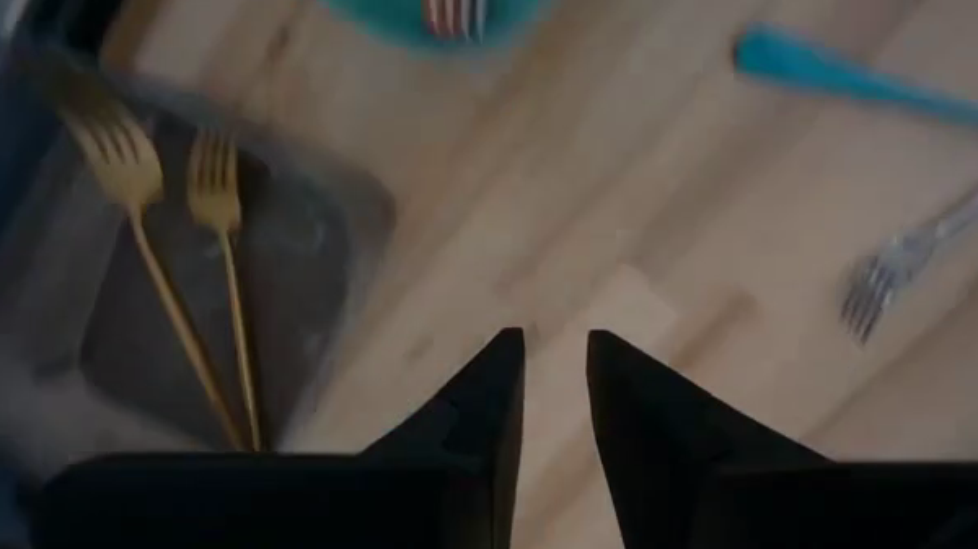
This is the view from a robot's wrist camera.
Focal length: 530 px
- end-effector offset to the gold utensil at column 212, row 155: left: 14.6 centimeters; up: 2.3 centimeters; forward: 14.0 centimeters
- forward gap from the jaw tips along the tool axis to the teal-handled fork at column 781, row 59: 14.7 centimeters
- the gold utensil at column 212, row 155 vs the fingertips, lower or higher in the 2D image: higher
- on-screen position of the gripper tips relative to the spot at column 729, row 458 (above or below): above
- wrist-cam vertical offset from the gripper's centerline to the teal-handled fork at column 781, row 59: up: 6.3 centimeters
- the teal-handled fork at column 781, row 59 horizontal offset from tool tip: right: 10.4 centimeters
